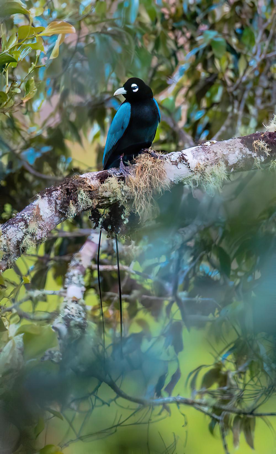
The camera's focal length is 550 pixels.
Tell me how far into the scene the green leaf located at (57,28) sits, measured from the camera.
[A] 0.593 m
[B] 0.862 m
[C] 0.408 m
-> B
Depth of the tan moss tuft located at (146,182) from the viewer?
[A] 0.422 m
[B] 0.876 m
-> B
How far are the pale green lichen located at (207,177) and the green leaf located at (57,28) from each other?
[A] 0.180 m
[B] 0.054 m
[C] 0.331 m
[D] 0.098 m
-> C
